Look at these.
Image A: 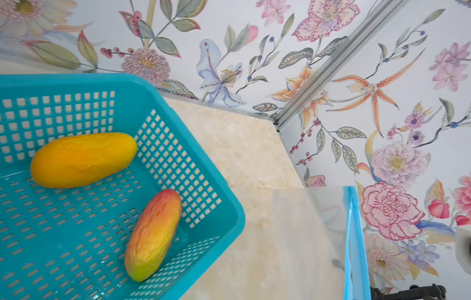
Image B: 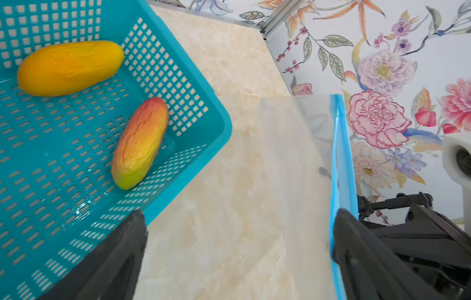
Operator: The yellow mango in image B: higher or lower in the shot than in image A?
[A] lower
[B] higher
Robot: [B] higher
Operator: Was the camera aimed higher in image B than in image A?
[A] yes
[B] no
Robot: [B] no
